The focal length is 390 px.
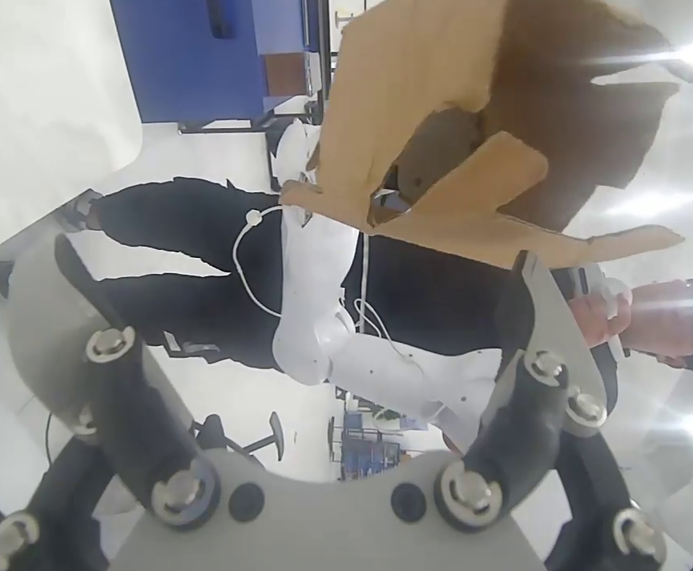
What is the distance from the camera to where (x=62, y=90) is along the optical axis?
15.19 inches

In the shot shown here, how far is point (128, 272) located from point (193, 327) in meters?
0.812

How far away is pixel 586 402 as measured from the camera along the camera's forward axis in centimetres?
8.3

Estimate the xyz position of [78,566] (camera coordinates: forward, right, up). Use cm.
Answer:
(6.7, -4.7, -4.9)

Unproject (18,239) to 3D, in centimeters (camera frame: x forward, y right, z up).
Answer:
(104.2, -95.8, 12.6)

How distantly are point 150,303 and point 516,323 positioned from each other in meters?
0.996

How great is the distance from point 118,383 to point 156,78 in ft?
2.315

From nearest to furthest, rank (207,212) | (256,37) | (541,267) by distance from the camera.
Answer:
(541,267) < (256,37) < (207,212)

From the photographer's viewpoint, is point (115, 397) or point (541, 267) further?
point (541, 267)

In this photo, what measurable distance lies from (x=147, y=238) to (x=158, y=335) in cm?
26.9

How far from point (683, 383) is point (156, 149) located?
5824 millimetres

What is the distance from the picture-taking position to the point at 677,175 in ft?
13.790

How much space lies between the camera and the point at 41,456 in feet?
2.568

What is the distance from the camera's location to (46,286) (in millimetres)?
85

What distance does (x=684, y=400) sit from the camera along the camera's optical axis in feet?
14.785

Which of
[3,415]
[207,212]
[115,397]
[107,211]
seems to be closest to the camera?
[115,397]

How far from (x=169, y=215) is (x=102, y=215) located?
0.917 feet

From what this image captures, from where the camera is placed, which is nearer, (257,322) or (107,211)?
(257,322)

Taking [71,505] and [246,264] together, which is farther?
[246,264]

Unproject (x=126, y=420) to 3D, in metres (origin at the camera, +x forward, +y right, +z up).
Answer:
(0.068, -0.038, -0.024)

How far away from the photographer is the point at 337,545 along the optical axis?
58 mm

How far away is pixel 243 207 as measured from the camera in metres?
0.892

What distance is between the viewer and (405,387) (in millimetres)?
494
